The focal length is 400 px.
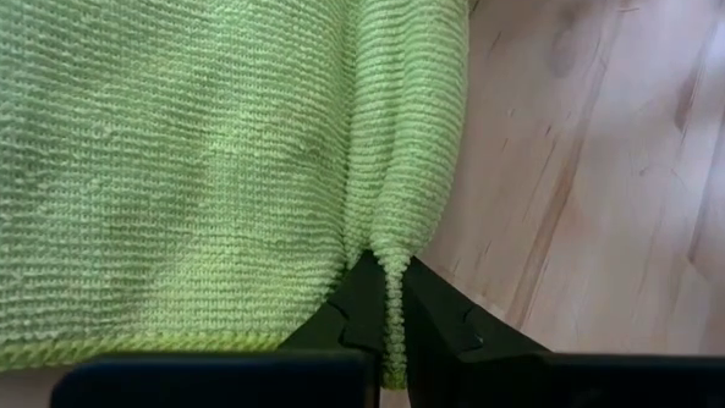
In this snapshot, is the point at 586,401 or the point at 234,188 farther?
the point at 234,188

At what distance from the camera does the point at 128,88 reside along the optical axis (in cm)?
8.8

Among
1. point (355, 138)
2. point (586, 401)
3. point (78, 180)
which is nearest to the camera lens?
point (586, 401)

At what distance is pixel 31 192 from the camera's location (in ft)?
0.263

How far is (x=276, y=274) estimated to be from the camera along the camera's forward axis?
0.329 ft

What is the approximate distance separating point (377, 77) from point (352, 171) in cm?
2.6

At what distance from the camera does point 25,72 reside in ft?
0.254

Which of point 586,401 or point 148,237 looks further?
point 148,237

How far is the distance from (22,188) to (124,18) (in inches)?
1.65

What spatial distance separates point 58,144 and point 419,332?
8.5 cm

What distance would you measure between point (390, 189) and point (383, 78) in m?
0.030

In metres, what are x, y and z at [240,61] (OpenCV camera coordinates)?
(-0.030, -0.035, 0.096)

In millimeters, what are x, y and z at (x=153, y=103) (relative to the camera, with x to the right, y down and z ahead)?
(-48, -23, 90)

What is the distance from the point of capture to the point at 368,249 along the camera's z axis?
10.3cm

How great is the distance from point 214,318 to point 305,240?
29 millimetres

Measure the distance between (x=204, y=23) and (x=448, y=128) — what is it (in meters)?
0.065

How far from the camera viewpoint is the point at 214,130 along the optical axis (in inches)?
3.75

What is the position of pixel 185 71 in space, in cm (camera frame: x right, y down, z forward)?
(-4.2, -3.1, 9.3)

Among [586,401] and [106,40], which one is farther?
[106,40]

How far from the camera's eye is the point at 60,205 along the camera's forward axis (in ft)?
0.272

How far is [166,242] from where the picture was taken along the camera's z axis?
92mm

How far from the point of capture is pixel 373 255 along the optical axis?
3.93 inches

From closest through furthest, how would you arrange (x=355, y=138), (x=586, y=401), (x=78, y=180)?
(x=586, y=401)
(x=78, y=180)
(x=355, y=138)
